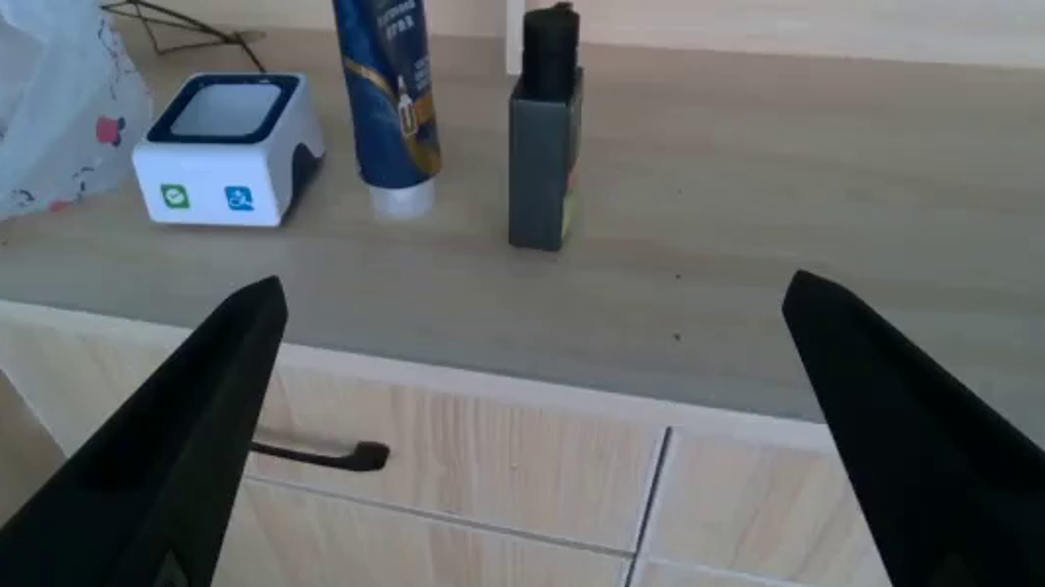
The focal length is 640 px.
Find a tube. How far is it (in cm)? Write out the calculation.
Location: (385, 77)
Endpoints: (346, 82), (430, 73)
Apparent size = sqrt((430 - 346)^2 + (82 - 73)^2) = 84 px
Actual size ≈ 5.3 cm
Distance = focal length * actual size / apparent size = 640 * 5.3 / 84 = 40.4 cm
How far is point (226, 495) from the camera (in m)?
0.09
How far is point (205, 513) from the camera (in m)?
0.09
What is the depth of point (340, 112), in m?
0.58
